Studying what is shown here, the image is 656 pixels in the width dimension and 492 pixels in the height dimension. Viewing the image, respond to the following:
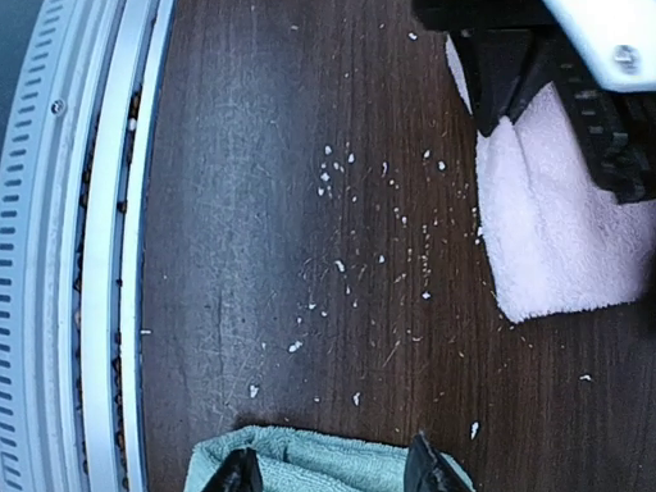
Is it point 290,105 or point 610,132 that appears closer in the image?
point 610,132

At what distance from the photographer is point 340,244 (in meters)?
0.222

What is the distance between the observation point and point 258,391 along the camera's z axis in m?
0.215

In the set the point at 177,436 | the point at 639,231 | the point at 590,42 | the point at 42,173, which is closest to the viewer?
the point at 590,42

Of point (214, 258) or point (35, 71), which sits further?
point (35, 71)

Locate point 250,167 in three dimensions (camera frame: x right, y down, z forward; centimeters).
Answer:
(-4.2, -4.3, 23.2)

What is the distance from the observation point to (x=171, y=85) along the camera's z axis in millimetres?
244

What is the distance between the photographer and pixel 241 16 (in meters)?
0.247

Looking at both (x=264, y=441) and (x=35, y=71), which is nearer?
(x=264, y=441)

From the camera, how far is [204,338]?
0.222 meters

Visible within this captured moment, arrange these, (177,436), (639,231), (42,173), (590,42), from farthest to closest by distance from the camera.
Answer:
(42,173), (177,436), (639,231), (590,42)

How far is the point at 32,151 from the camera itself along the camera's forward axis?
0.243 meters

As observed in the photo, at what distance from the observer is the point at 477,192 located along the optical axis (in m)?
0.219

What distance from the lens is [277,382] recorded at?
0.215m

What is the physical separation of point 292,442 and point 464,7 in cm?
20.1

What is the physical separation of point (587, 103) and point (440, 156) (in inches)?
5.13

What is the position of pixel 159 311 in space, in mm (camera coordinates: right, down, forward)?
(-93, 37, 226)

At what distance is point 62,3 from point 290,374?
324mm

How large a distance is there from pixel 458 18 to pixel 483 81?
0.041 m

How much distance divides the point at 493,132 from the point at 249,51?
150 millimetres

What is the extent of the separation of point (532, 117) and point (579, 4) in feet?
0.386

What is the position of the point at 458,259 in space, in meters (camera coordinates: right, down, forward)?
(0.066, 0.007, 0.216)

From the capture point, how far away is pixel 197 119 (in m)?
0.239
